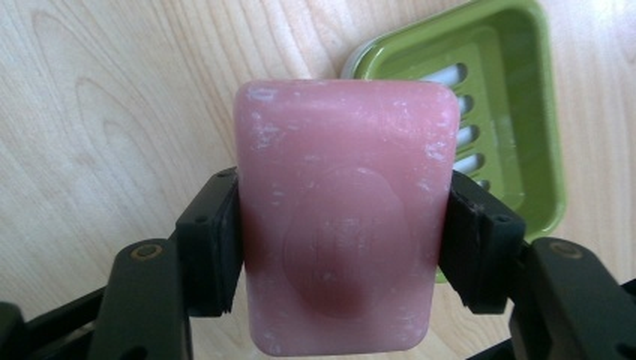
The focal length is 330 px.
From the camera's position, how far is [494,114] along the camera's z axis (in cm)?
17.8

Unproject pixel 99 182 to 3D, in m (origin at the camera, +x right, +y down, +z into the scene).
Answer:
(-0.109, 0.001, 0.162)

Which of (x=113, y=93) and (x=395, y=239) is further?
(x=113, y=93)

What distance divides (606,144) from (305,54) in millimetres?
204

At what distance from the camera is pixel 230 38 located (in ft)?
0.504

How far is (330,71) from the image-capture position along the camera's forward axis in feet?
0.546

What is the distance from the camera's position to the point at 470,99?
0.177 meters

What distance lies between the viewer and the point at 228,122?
6.50 inches

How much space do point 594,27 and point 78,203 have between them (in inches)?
11.73

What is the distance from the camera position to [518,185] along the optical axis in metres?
0.189

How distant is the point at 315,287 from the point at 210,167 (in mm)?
108

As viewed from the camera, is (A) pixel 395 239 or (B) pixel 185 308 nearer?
(B) pixel 185 308

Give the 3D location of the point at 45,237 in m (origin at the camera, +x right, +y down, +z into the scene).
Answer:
(-0.139, 0.030, 0.165)

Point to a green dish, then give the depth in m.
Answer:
(518, 105), 0.166 m

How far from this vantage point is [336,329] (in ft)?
0.287

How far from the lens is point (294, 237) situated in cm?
7.9

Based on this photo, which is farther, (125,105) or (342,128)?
(125,105)

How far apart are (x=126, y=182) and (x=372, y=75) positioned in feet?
0.429

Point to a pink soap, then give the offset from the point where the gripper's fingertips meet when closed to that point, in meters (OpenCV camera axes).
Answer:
(345, 186), offset (-0.002, -0.005, -0.037)
